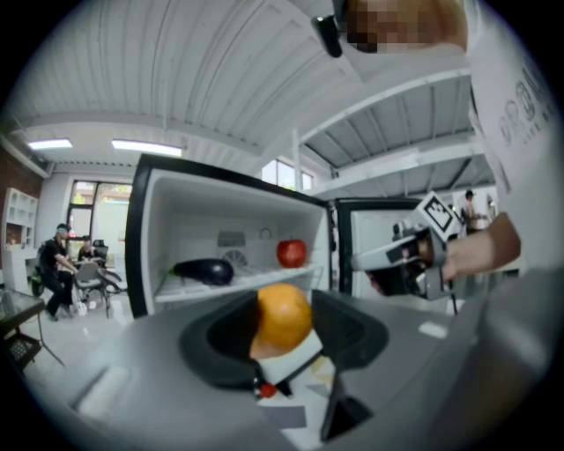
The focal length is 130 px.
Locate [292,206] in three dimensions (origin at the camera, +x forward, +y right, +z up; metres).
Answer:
(0.306, 0.021, 0.044)

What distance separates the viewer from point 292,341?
0.083 m

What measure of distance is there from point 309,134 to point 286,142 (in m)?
1.290

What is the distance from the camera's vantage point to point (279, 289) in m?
0.105

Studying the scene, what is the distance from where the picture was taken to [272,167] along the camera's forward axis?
4467 mm

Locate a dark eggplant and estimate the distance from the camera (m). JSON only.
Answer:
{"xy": [204, 271], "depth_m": 0.178}

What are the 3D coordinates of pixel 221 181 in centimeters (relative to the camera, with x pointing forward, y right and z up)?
(17.8, -8.9, 6.5)

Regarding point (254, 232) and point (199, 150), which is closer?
point (254, 232)

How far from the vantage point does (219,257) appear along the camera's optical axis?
1.146 ft

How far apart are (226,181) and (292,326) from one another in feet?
0.636

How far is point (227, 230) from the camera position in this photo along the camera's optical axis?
376 mm

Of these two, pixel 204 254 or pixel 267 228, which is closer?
pixel 204 254

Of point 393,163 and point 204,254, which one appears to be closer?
point 204,254

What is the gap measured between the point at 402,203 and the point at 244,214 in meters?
0.455

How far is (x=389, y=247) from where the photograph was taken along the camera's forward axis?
0.155 metres

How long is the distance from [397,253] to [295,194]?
0.213 metres

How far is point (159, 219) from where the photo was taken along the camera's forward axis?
0.151m

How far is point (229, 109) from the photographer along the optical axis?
1.405 meters
